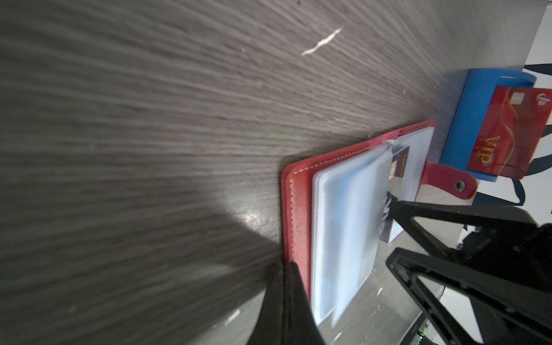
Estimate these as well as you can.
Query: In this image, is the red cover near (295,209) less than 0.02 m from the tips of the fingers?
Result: No.
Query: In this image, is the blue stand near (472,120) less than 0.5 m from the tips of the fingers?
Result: Yes.
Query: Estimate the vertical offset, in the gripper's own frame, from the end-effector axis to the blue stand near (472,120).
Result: Up 0.039 m.
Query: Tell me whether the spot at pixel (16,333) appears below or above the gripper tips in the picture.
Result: Below.
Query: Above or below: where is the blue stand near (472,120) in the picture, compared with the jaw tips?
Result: Above.
